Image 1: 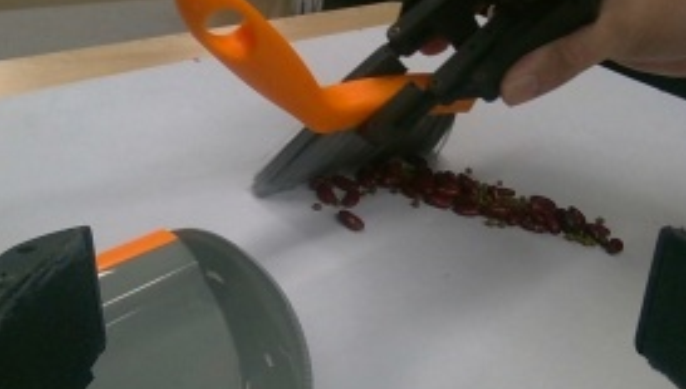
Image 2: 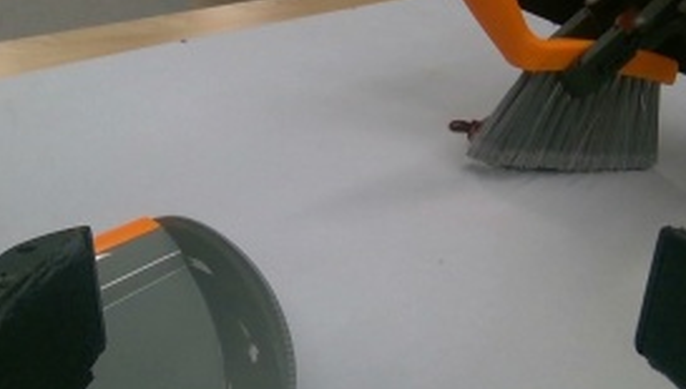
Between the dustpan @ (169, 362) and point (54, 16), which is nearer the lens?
the dustpan @ (169, 362)
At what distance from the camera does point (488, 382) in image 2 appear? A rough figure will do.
221 mm
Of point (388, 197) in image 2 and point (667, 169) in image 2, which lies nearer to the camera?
point (388, 197) in image 2
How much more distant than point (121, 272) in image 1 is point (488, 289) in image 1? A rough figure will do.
43 mm
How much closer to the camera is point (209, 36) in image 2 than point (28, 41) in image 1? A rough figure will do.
937 mm
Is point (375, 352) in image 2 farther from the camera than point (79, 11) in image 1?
no
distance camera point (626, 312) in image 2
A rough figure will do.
269 mm
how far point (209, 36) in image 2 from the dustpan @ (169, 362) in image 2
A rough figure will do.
328 mm
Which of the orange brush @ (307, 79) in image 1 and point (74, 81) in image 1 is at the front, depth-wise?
the orange brush @ (307, 79) in image 1
